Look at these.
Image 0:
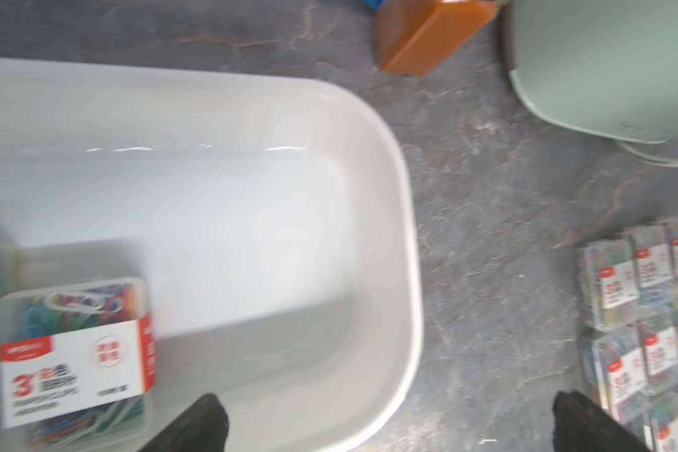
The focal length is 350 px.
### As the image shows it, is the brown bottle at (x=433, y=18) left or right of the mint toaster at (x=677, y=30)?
left

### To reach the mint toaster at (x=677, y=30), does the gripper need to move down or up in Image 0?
up

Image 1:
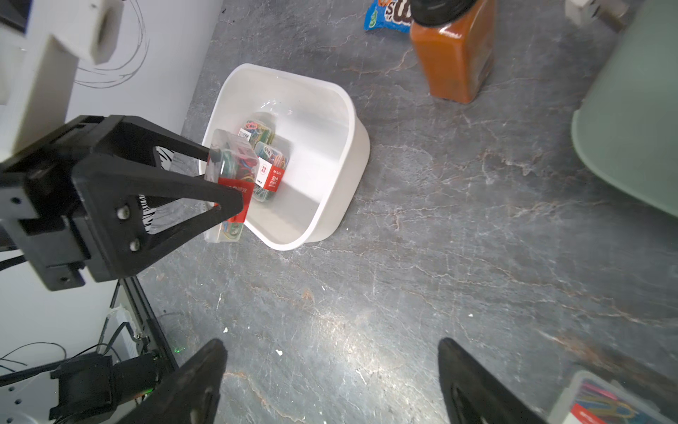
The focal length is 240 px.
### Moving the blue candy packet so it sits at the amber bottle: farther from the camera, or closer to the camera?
closer

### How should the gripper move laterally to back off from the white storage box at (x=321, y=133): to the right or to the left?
right

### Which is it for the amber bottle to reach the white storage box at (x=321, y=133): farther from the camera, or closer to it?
farther

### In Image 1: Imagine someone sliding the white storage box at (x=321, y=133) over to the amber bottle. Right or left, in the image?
right

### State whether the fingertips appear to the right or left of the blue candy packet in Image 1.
left

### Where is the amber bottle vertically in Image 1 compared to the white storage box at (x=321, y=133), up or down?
up

